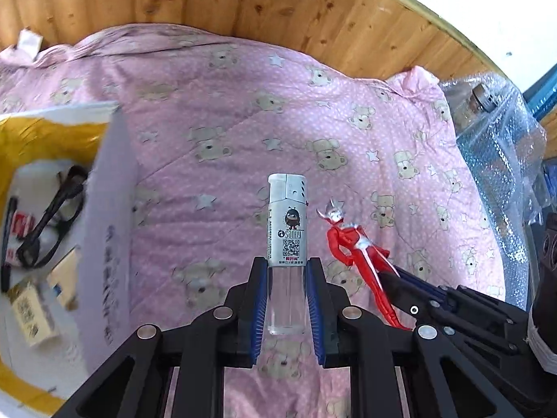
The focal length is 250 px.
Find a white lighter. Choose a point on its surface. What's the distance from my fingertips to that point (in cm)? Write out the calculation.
Where the fingertips would meet: at (285, 264), depth ≈ 13.1 cm
White lighter: at (287, 204), depth ≈ 13.0 cm
Forward = object depth - fingertip depth = 13.0 - 13.1 = -0.1 cm
Right of the fingertips ≈ 0.1 cm
Down from the fingertips ≈ -3.2 cm
Distance = sqrt(forward^2 + right^2 + down^2) = sqrt((-0.1)^2 + 0.1^2 + (-3.2)^2) = 3.2 cm
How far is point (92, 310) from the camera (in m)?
0.128
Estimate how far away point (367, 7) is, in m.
0.325
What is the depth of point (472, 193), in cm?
46.7
